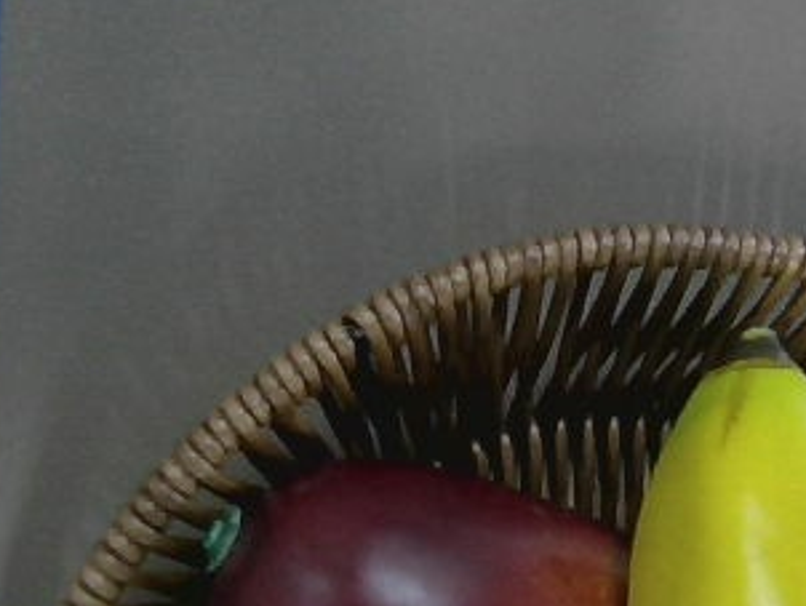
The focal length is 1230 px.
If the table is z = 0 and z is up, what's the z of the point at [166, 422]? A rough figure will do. Approx. 0 cm.
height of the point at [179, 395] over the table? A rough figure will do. Approx. 0 cm.
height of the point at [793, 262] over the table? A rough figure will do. Approx. 5 cm.
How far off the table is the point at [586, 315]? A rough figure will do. Approx. 3 cm.
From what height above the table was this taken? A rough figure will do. Approx. 23 cm.
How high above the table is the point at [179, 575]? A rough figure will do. Approx. 3 cm.
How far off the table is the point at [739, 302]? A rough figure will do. Approx. 4 cm.
